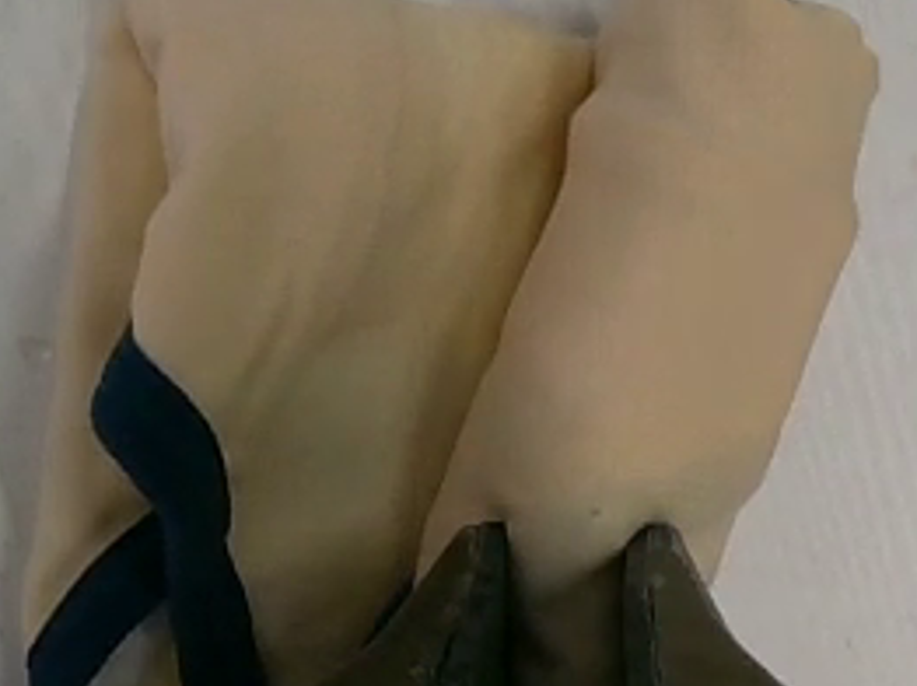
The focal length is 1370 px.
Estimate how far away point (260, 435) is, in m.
0.139
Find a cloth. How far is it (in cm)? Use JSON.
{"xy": [404, 288], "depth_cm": 14.5}
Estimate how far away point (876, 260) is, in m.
0.198
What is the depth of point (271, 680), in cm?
14.3
